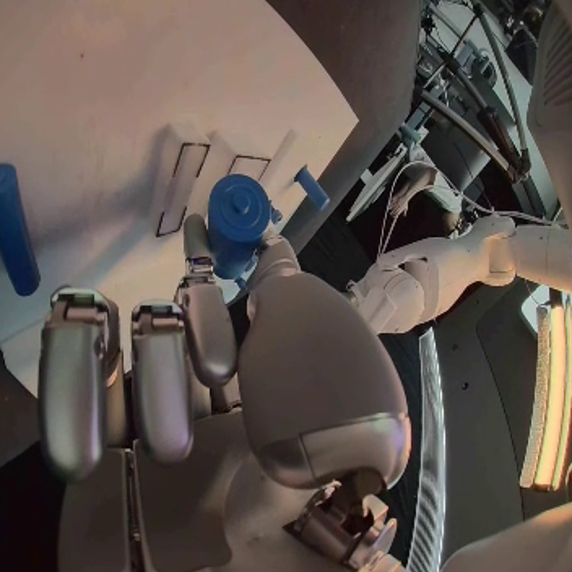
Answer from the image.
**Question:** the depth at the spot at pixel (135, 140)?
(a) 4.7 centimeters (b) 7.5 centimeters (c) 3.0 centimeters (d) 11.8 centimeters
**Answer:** b

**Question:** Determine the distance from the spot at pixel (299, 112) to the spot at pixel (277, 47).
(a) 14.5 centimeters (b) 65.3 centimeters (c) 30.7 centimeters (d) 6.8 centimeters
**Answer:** d

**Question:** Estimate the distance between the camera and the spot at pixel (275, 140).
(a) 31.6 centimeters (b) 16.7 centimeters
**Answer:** b

